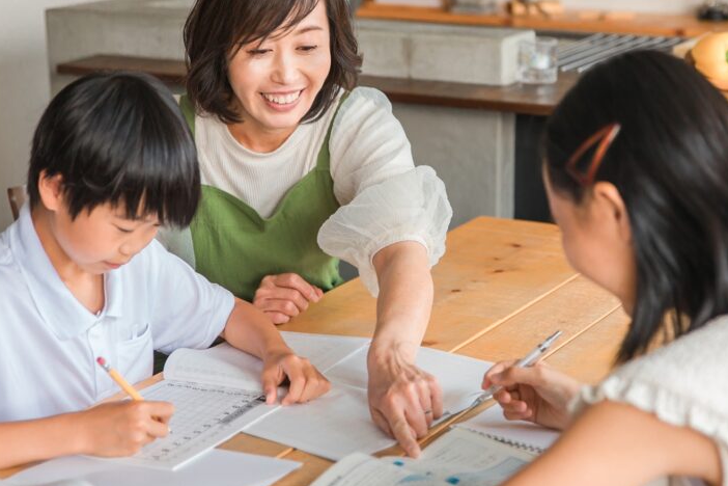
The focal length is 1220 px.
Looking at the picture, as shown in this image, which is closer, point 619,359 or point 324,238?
point 619,359

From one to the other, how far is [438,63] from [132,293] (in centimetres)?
168

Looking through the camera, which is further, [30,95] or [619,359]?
[30,95]

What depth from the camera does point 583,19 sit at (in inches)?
180

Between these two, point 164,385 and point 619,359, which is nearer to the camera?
point 619,359

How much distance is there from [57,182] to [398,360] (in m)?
0.46

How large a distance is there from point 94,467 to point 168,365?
299 mm

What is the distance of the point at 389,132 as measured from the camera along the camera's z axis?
1927 mm

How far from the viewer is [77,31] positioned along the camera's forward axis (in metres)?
3.52

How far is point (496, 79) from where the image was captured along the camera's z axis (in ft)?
10.1

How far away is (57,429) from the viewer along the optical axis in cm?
131

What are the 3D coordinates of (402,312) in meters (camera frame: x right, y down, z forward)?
(0.05, 0.09, 1.62)

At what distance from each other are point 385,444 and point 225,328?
412 mm

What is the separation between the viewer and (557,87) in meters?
3.04

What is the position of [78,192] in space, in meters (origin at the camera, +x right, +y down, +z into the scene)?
(-0.32, -0.06, 1.40)

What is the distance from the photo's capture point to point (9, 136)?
3.96m

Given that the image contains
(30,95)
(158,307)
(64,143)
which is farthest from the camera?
(30,95)

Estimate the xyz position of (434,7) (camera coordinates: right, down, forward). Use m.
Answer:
(0.28, -0.94, 4.89)

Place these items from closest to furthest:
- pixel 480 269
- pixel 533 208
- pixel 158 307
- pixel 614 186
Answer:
pixel 614 186 → pixel 158 307 → pixel 480 269 → pixel 533 208

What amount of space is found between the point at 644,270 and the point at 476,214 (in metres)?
2.06

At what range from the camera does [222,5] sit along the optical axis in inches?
70.1

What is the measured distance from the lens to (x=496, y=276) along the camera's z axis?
197 cm

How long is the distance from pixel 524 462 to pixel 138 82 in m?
0.62
